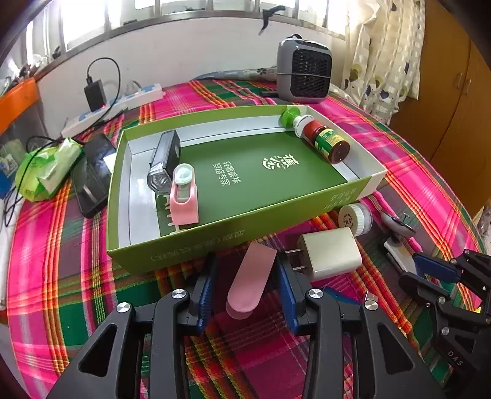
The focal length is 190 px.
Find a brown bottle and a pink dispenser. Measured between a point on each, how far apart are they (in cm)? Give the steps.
Brown bottle: at (325, 141), depth ≈ 18.4 cm
Pink dispenser: at (184, 196), depth ≈ 12.3 cm
Difference across the image ≈ 14.5 cm
Depth difference = 18.4 − 12.3 = 6.1 cm
Total distance = √(difference across the image² + depth difference²) = √(14.5² + 6.1²) = 15.7 cm
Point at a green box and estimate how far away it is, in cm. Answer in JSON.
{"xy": [184, 249], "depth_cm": 10.6}
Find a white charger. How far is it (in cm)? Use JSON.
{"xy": [328, 252], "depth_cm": 11.2}
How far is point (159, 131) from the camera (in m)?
0.174
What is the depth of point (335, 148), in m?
0.178
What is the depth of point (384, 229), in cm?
14.6
